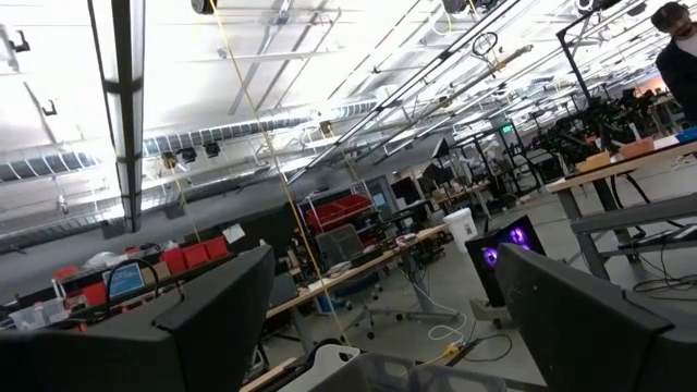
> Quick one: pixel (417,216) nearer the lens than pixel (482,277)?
no
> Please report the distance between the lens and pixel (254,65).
3.25 m
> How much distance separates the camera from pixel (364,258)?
3.08 m
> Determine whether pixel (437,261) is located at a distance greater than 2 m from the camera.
yes
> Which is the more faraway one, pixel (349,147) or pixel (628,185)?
pixel (349,147)
